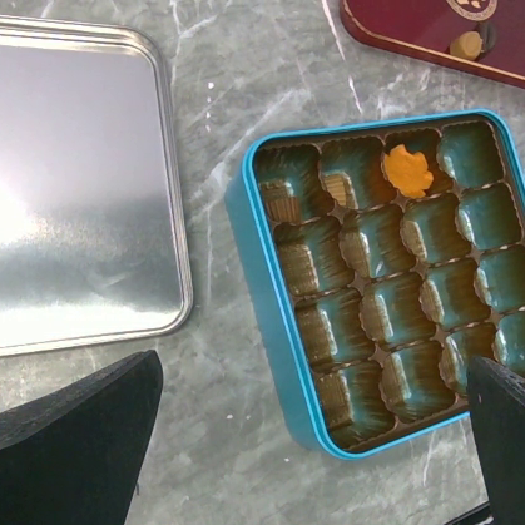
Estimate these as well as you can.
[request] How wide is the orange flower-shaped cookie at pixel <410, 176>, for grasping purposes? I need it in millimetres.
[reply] Somewhere near 33 mm.
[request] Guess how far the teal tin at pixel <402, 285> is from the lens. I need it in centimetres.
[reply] Maybe 35.3 cm.
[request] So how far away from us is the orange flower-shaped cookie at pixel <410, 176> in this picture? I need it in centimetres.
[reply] The orange flower-shaped cookie at pixel <410, 176> sits about 35.2 cm away.
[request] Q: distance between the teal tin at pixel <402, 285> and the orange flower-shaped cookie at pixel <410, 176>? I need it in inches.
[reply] Roughly 2.8 in in a straight line.
